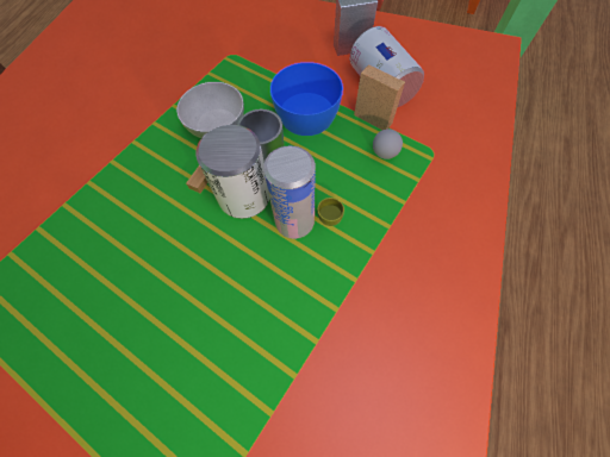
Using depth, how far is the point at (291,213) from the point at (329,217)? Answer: ~94 mm
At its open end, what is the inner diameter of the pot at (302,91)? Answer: ~103 mm
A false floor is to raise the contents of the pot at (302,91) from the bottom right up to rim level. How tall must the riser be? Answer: ~50 mm
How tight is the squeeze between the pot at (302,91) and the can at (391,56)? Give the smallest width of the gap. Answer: ~52 mm
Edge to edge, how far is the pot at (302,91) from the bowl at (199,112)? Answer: ~42 mm
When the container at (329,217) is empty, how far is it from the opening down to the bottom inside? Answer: ~16 mm
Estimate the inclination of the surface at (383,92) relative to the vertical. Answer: ~0 degrees
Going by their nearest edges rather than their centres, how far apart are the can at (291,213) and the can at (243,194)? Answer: ~20 mm
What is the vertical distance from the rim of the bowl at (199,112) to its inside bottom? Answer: ~38 mm
